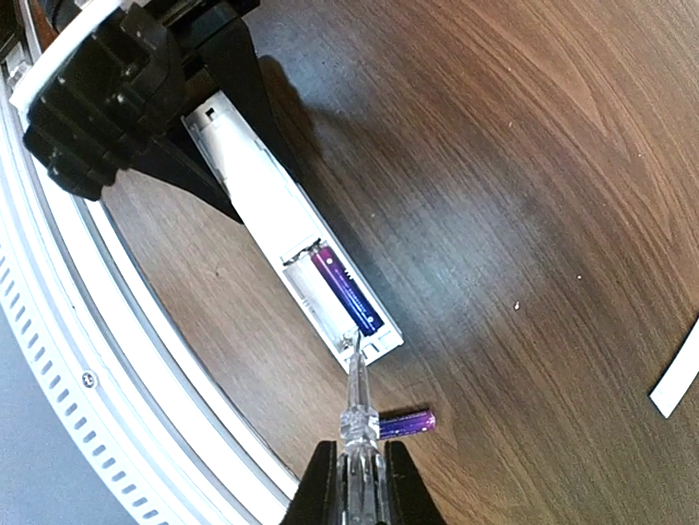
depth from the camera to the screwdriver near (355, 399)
It's 111 millimeters away.
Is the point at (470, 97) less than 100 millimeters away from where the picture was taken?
No.
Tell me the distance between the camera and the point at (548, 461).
Its depth is about 179 millimeters.
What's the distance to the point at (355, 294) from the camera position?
It's 161 millimeters away.
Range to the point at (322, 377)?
Maybe 183 millimeters.
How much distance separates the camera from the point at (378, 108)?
185 millimeters, roughly.
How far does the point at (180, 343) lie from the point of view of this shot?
186 millimeters, roughly.
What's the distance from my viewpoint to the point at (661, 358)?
The depth is 178 millimeters.
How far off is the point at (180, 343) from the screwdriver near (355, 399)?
About 122 millimeters.
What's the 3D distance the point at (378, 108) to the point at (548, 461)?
I get 226 millimeters.
